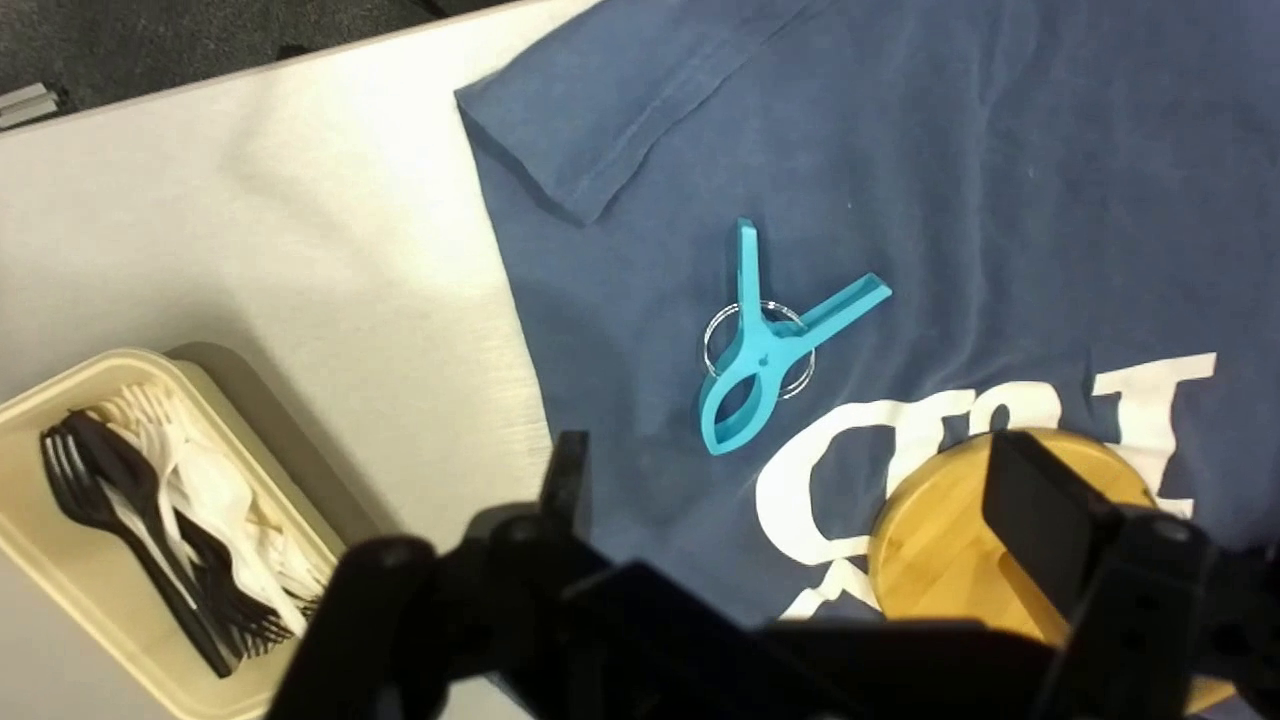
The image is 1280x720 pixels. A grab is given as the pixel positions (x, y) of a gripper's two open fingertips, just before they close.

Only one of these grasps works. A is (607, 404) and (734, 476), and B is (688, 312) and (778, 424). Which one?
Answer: B

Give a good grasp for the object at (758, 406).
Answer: [[686, 322], [804, 371]]

